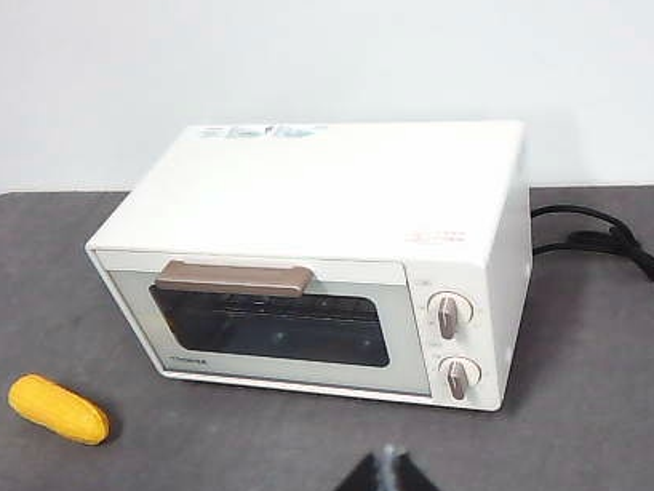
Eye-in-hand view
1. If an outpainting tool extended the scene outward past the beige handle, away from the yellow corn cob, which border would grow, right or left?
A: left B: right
B
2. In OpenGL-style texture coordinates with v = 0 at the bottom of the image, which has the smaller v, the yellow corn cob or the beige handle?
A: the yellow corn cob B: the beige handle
A
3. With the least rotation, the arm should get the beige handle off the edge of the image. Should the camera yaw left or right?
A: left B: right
B
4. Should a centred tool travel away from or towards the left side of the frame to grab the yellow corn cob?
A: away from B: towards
B
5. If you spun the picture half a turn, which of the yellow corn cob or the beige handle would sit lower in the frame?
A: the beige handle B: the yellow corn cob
A
